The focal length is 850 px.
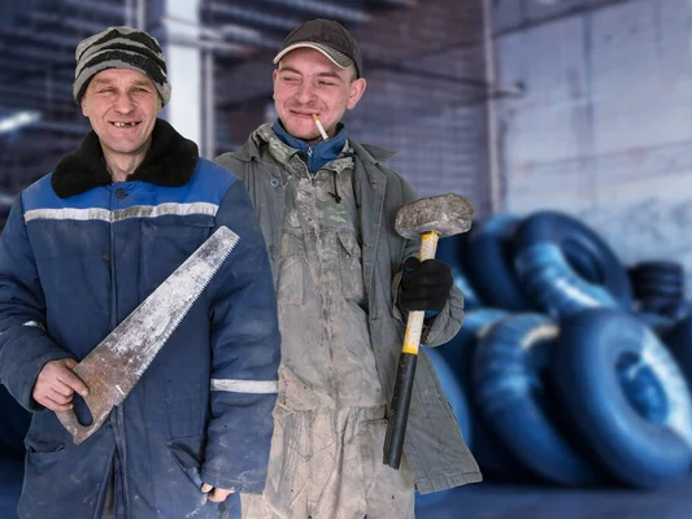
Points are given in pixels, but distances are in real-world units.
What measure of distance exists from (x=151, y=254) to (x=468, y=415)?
297cm

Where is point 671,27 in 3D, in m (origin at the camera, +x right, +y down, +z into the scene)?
(2.45, -1.74, 6.45)

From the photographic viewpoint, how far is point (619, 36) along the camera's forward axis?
672 centimetres

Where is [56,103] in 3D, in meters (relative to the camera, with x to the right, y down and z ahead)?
(-3.72, -2.01, 10.92)

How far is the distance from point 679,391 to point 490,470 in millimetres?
1055

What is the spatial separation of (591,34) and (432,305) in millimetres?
5876

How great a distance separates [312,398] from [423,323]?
0.27 metres

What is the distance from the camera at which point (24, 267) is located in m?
1.36

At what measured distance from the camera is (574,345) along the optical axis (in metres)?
4.10

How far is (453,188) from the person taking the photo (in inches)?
299

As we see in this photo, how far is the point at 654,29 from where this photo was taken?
6535 millimetres

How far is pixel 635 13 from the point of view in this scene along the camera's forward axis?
6.66 metres

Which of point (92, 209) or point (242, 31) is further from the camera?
point (242, 31)

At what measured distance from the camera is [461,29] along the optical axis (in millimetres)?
7635

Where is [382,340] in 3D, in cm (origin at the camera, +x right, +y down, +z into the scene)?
(7, 16, 169)

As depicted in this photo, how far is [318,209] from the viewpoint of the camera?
1.74 metres

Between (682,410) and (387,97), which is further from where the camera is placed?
(387,97)

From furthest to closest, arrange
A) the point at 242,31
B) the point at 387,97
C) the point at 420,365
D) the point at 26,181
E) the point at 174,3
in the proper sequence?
the point at 26,181, the point at 387,97, the point at 242,31, the point at 174,3, the point at 420,365

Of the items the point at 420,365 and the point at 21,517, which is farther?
the point at 420,365

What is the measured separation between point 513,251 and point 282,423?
4104 mm

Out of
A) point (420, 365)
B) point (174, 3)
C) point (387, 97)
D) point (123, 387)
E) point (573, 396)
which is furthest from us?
point (387, 97)

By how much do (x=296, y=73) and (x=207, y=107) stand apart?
11.5 ft

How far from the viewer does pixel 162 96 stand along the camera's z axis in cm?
144
